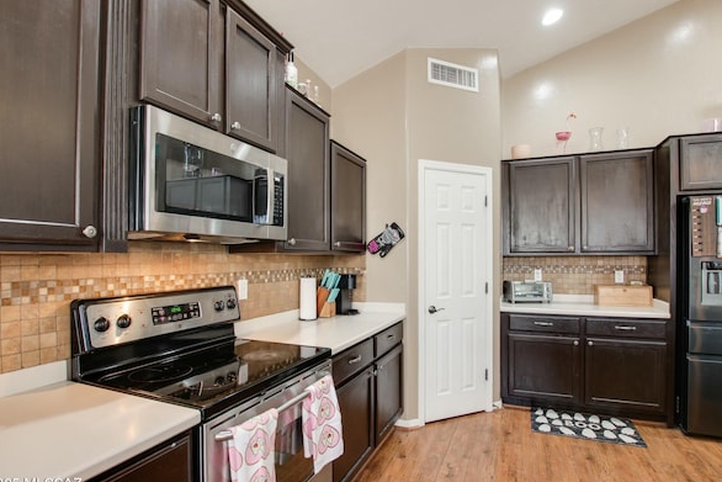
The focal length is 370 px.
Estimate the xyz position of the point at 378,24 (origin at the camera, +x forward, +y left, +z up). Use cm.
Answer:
(267, -13, 154)

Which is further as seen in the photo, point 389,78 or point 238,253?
point 389,78

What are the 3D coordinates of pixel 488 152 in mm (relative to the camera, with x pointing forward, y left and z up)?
(3213, -1103, 765)

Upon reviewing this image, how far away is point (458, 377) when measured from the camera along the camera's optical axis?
3.07 meters

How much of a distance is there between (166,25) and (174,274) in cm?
103

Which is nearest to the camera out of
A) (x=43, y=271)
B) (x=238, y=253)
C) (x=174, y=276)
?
(x=43, y=271)

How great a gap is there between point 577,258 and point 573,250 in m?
0.33

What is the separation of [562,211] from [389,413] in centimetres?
237

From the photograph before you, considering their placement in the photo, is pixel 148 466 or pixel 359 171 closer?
pixel 148 466

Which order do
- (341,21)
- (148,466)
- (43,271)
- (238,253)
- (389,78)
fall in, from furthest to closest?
(389,78) > (341,21) > (238,253) > (43,271) > (148,466)

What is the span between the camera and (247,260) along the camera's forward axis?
7.35 ft

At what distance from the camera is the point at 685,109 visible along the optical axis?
10.9 ft

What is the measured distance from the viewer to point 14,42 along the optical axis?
3.08 feet

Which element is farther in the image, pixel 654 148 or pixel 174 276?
pixel 654 148

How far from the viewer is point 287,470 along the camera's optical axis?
150 cm

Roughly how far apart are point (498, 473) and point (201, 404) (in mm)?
2007

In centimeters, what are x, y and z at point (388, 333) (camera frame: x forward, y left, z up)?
(260, -20, -65)

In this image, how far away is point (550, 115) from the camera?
3.78 m

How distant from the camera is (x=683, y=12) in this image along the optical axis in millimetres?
3320

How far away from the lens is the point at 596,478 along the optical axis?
2211 millimetres

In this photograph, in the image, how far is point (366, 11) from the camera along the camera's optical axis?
2.53 m

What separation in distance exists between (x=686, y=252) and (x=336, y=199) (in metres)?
2.63

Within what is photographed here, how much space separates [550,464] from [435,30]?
3.16 m
